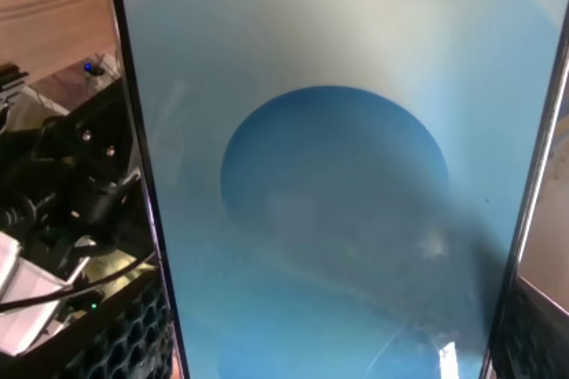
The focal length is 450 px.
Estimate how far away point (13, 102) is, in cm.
56.4
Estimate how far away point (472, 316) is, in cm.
8.9
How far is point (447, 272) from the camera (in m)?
0.084
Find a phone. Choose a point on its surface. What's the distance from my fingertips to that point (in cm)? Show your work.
Where the fingertips would meet: pixel (334, 293), depth ≈ 9.5 cm
Phone: pixel (345, 33), depth ≈ 6.6 cm
Ahead = object depth - fingertip depth = 6.6 - 9.5 = -2.9 cm
Right of the fingertips ≈ 0.2 cm
Down from the fingertips ≈ -4.9 cm
Distance = √(ahead² + right² + down²) = √((-2.9)² + 0.2² + (-4.9)²) = 5.7 cm
